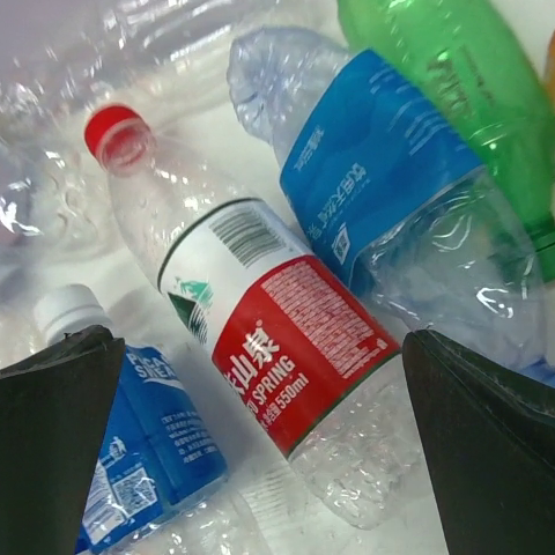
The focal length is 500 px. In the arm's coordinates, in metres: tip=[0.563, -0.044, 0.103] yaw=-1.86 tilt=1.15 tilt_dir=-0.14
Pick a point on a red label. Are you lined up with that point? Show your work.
Red label: at (303, 343)
Going straight down, the gripper lands at: (289, 349)
Offset right in the image ≈ 0.005 m
Offset up in the image ≈ 0.002 m
Image right, in the arm's axes = (cos(yaw), sin(yaw)) = (cos(-1.86), sin(-1.86)) = (-0.285, -0.958)
Image up, in the arm's axes = (-sin(yaw), cos(yaw)) = (0.958, -0.285)
Move = offset right · image right + offset up · image up = 0.005 · (-0.285, -0.958) + 0.002 · (0.958, -0.285) = (0.000, -0.005) m
Goal = tip + move = (0.563, -0.044) + (0.000, -0.005) = (0.563, -0.049) m
Distance to move = √(0.000² + (-0.005)²) = 0.005 m
Lined up (within 0.02 m)? 0.005 < 0.02, so yes
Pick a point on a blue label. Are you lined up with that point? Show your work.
Blue label: at (380, 155)
Going straight down, the gripper lands at: (289, 349)
Offset right in the image ≈ 0.036 m
Offset up in the image ≈ 0.073 m
Image right, in the arm's axes = (cos(yaw), sin(yaw)) = (cos(-1.86), sin(-1.86)) = (-0.285, -0.958)
Image up, in the arm's axes = (-sin(yaw), cos(yaw)) = (0.958, -0.285)
Move = offset right · image right + offset up · image up = 0.036 · (-0.285, -0.958) + 0.073 · (0.958, -0.285) = (0.060, -0.055) m
Goal = tip + move = (0.563, -0.044) + (0.060, -0.055) = (0.623, -0.099) m
Distance to move = √(0.060² + (-0.055)²) = 0.081 m
Lined up (within 0.02 m)? 0.081 ≥ 0.02, so no
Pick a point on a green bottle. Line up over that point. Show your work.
Green bottle: at (445, 41)
Going straight down, the gripper lands at: (289, 349)
Offset right in the image ≈ 0.062 m
Offset up in the image ≈ 0.113 m
Image right, in the arm's axes = (cos(yaw), sin(yaw)) = (cos(-1.86), sin(-1.86)) = (-0.285, -0.958)
Image up, in the arm's axes = (-sin(yaw), cos(yaw)) = (0.958, -0.285)
Move = offset right · image right + offset up · image up = 0.062 · (-0.285, -0.958) + 0.113 · (0.958, -0.285) = (0.091, -0.092) m
Goal = tip + move = (0.563, -0.044) + (0.091, -0.092) = (0.654, -0.136) m
Distance to move = √(0.091² + (-0.092)²) = 0.129 m
Lined up before moving (within 0.02 m)? 0.129 ≥ 0.02, so no
